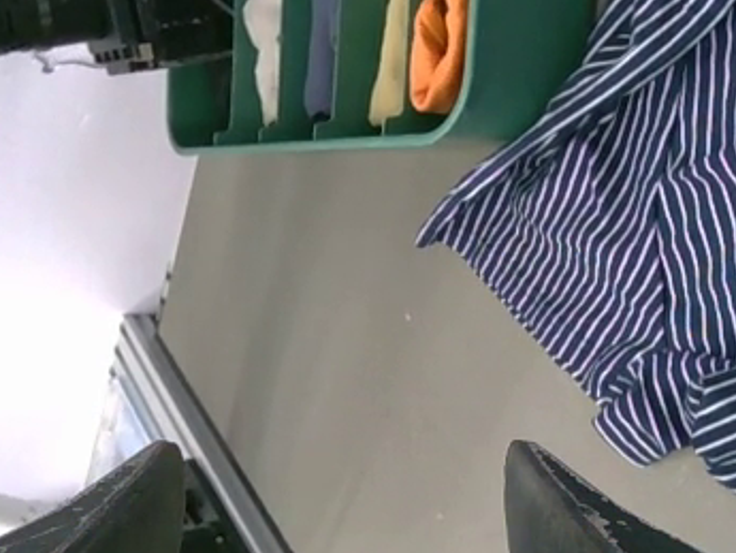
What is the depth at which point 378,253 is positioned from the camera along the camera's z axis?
20.98 inches

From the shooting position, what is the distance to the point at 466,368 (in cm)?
46.5

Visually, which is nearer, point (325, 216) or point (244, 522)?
point (325, 216)

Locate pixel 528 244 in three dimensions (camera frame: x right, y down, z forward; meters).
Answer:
(0.081, -0.016, 0.427)

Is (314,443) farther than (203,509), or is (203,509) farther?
(203,509)

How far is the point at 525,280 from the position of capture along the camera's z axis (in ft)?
1.398

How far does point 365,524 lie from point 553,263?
23.4 cm

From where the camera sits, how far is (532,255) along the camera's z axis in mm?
425

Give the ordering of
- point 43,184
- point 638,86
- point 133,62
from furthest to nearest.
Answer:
point 43,184 > point 133,62 > point 638,86

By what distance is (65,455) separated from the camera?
0.956m

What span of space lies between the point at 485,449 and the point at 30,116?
50.7 centimetres

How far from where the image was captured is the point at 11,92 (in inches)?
28.02

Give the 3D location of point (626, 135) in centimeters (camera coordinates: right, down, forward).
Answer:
(11.5, -6.2, 38.0)

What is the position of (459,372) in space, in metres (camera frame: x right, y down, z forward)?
(0.052, 0.055, 0.470)

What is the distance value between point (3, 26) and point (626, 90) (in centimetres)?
33.7

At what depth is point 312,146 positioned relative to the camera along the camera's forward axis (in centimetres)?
45.2

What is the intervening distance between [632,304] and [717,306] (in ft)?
0.130

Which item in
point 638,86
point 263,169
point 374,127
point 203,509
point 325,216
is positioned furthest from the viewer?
point 203,509

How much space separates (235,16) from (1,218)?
35.4cm

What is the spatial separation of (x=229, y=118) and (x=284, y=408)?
0.718 ft

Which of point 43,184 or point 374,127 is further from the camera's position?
point 43,184

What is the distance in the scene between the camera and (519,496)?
0.135 m

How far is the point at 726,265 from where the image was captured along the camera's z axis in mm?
335
